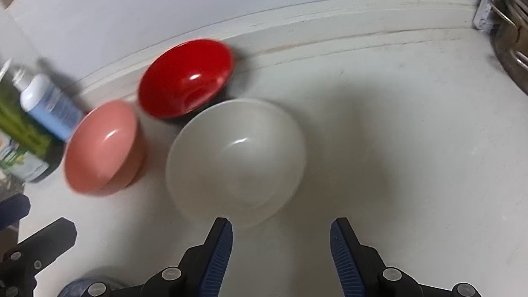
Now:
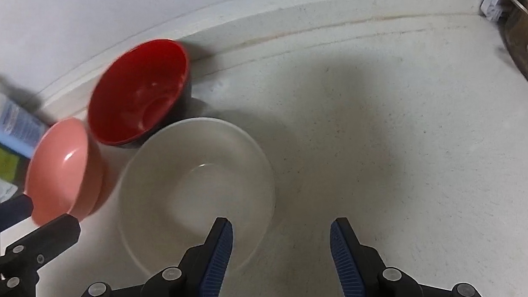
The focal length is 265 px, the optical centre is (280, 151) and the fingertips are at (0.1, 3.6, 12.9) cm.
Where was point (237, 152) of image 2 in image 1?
[272, 129]
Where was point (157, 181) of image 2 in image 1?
[202, 152]
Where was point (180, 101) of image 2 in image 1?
[222, 91]
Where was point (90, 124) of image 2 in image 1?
[140, 104]
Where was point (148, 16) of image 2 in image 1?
[191, 20]
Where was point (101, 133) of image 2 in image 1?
[152, 110]
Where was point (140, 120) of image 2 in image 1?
[183, 105]
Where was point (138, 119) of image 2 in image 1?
[182, 104]
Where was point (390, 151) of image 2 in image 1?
[393, 152]
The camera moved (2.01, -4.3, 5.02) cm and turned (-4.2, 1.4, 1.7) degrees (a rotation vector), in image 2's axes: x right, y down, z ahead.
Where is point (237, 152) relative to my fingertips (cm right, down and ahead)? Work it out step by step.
Same point in image 1: (272, 129)
Lens distortion: small
With the camera's turn undone = (272, 129) rotated by (4.2, -1.4, -1.7) degrees = (264, 110)
Parallax in y = 110 - 152 = -42 px
Pixels from centre = 110 - 151 = -41 px
Depth = (focal length * move down - pixels from centre * move ahead) / parallax = (265 * (-4.3) - (-41) * 5.02) / (-42) = (-1139.5 - (-205.82)) / (-42) = -933.68 / (-42) = 22.2 cm
Right of the camera = (x - centre x) * depth / focal length = (237 - 280) * 22.2 / 265 = -3.6 cm
Down from the camera = (y - centre y) * depth / focal length = (152 - 151) * 22.2 / 265 = 0.1 cm
From the fingertips = (right, down, depth) - fingertips = (-3.6, 0.1, 22.2) - (0.1, 3.6, 12.9) = (-3.7, -3.5, 9.3) cm
Between the fingers? no
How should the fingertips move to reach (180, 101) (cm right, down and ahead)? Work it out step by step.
Same point in image 1: (222, 91)
Lens distortion: too large to triangulate
Depth by eye ≈ 20.8 cm
Right of the camera ≈ -8.4 cm
Down from the camera ≈ -4.2 cm
From the fingertips = (right, down, depth) - fingertips = (-8.4, -4.2, 20.8) - (0.1, 3.6, 12.9) = (-8.5, -7.8, 7.9) cm
Between the fingers? no
